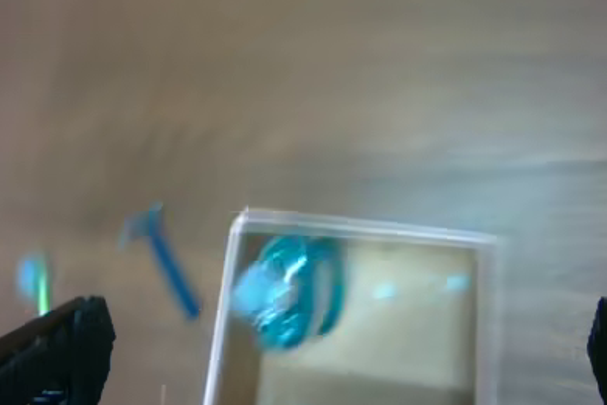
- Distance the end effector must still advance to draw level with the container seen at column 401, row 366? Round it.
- It's 9 inches.
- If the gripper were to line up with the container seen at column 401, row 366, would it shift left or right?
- The answer is right.
